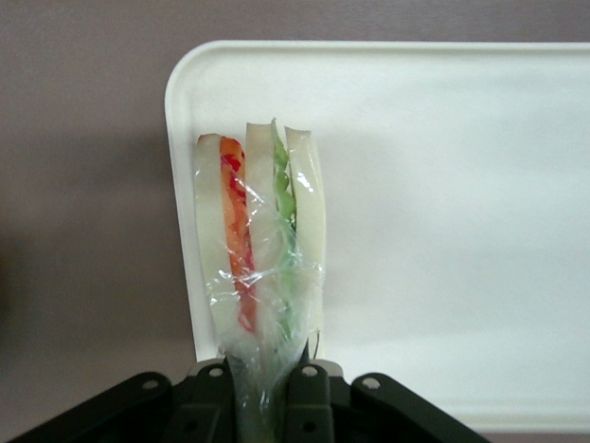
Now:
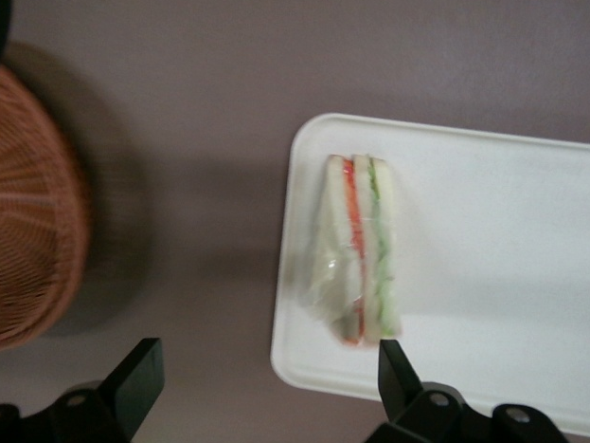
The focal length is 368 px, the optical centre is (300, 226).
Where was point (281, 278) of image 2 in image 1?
[194, 295]
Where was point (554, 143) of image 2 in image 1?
[553, 48]
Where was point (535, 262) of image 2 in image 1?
[536, 224]
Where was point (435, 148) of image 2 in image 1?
[380, 79]
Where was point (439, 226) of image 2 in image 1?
[401, 193]
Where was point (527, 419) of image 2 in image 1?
on the gripper
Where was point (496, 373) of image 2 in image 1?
[496, 371]
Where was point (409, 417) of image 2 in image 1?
on the gripper
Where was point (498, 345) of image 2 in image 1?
[496, 338]
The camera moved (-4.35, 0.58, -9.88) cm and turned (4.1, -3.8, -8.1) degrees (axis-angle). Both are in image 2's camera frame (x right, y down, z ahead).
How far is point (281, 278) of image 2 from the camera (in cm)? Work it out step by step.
Match in image 1: (194, 295)
Lens distortion: small
With the camera's turn undone = (194, 295) rotated by (-4.1, 3.8, 8.1) degrees = (208, 307)
Disparity in x = 208 − 281 = -73 px
Pixels from centre = 208 − 300 = -92 px
Depth = (focal length × move right − pixels from centre × move ahead) ÷ disparity = (368 × (-4.35) − (-92) × (-9.88)) ÷ (-73) = (-1600.8 − 908.96) ÷ (-73) = -2509.76 ÷ (-73) = 34.4 cm
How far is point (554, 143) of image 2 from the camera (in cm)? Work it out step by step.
Match in image 1: (553, 48)
Lens distortion: small
With the camera's turn undone = (553, 48) rotated by (-4.1, 3.8, 8.1) degrees = (604, 111)
Disparity in x = 604 − 554 = 50 px
Pixels from centre = 604 − 300 = 304 px
Depth = (focal length × move right − pixels from centre × move ahead) ÷ disparity = (368 × (-4.35) − 304 × (-9.88)) ÷ 50 = (-1600.8 − (-3003.52)) ÷ 50 = 1402.72 ÷ 50 = 28.1 cm
